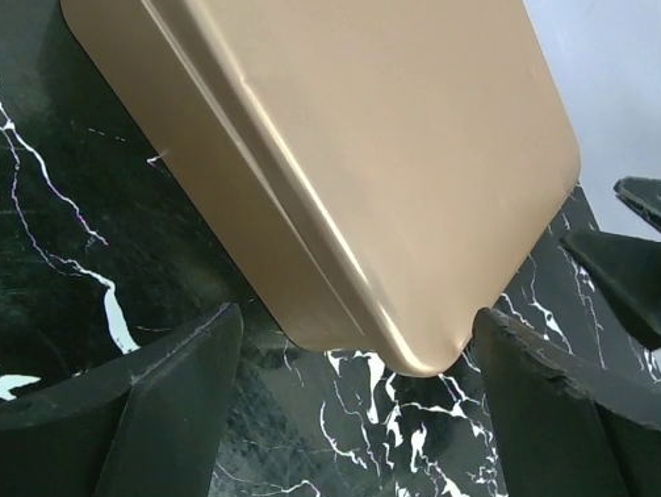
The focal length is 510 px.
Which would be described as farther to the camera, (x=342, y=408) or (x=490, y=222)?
(x=342, y=408)

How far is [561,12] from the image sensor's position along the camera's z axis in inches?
15.96

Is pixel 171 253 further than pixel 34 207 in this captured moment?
Yes

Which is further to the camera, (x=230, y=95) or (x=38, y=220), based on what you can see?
(x=38, y=220)

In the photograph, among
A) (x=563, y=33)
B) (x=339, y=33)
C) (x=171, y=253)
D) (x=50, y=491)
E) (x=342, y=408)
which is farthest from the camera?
(x=563, y=33)

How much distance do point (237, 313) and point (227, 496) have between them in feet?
0.299

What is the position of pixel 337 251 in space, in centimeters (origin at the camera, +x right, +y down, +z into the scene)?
(0.2, 0.1, 16.9)

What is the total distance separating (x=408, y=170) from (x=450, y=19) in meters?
0.079

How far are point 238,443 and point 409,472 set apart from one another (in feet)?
0.321

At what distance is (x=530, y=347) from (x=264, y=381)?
0.135 m

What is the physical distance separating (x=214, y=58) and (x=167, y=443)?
10.7 cm

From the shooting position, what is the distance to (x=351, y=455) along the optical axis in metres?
0.236

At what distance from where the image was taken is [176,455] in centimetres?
10.2

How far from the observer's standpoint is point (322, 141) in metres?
0.167

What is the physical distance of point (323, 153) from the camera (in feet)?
0.547

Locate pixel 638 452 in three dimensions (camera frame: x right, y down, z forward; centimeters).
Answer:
(3.9, 2.6, 6.1)

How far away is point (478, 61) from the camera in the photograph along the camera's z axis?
227 millimetres

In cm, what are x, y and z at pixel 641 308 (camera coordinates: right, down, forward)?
(17.2, 3.3, 27.0)

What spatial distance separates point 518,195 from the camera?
0.232 m

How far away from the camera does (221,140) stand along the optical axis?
17.0 cm

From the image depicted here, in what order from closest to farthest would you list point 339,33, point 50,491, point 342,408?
point 50,491
point 339,33
point 342,408

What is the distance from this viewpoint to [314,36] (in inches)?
6.70

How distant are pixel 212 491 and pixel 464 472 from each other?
148 mm
